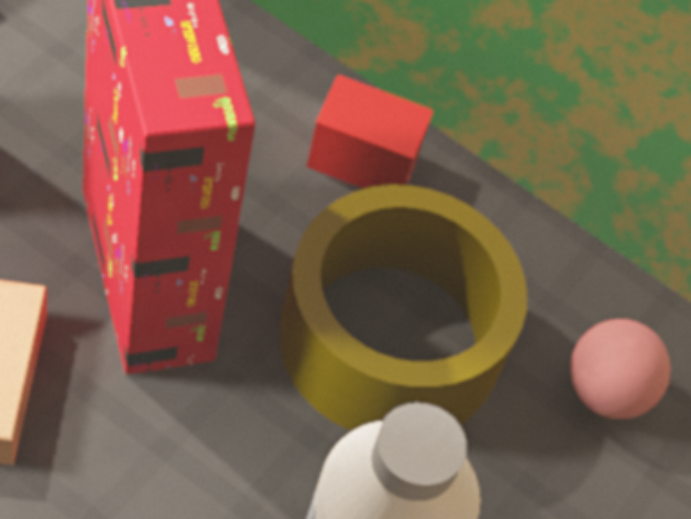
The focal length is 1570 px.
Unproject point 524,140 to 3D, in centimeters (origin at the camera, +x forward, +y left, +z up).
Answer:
(168.5, -19.3, 12.7)

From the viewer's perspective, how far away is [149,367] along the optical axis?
25.99 inches

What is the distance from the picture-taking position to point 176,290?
2.016 feet

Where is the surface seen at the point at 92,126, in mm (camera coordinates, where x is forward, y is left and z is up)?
(647, 101, 53)

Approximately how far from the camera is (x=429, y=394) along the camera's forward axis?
629 millimetres

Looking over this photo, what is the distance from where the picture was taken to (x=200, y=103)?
0.538m

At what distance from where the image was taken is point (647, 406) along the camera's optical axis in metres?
0.663

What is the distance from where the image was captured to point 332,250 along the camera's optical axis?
0.671m

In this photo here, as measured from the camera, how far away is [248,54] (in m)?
0.766

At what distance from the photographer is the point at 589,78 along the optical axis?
175.0 centimetres

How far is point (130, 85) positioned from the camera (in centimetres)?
54.2

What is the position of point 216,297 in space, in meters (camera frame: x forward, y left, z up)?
(0.627, 0.051, -0.015)
